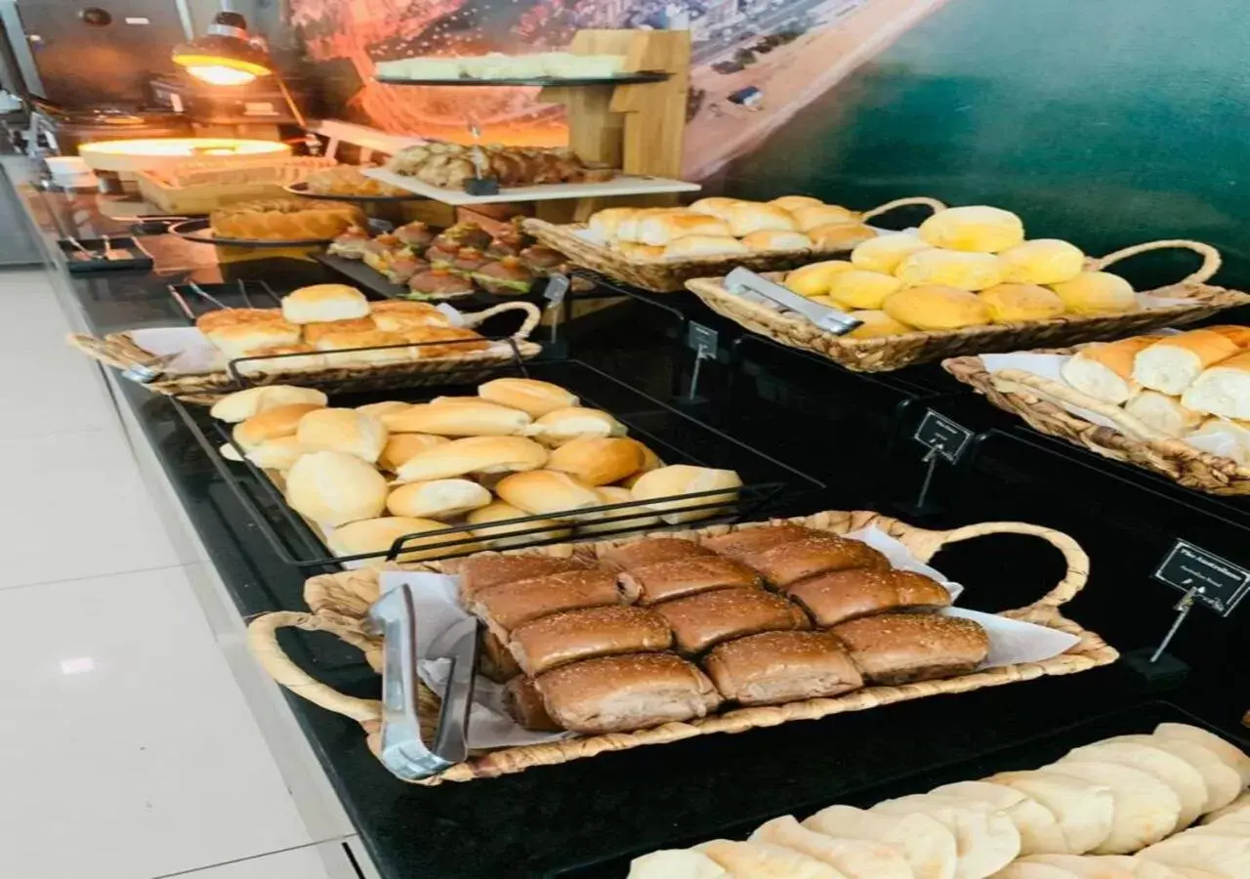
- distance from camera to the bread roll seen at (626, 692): 65.0 cm
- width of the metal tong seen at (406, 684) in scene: 4.3 cm
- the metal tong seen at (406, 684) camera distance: 60.5 cm
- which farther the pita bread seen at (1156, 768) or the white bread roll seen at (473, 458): the white bread roll
